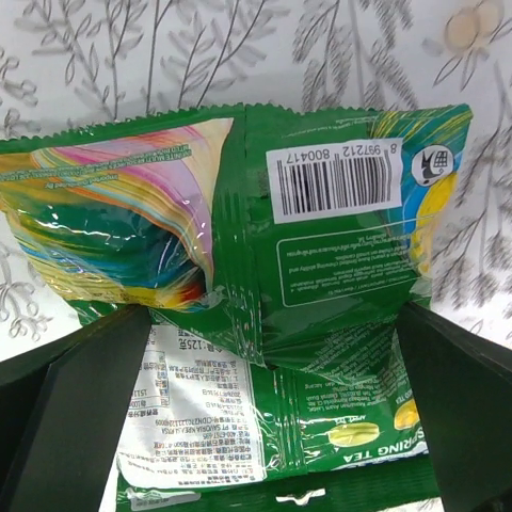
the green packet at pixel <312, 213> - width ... 7.1 cm
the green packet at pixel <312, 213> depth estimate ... 11.4 cm
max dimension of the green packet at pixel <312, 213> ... 12.0 cm
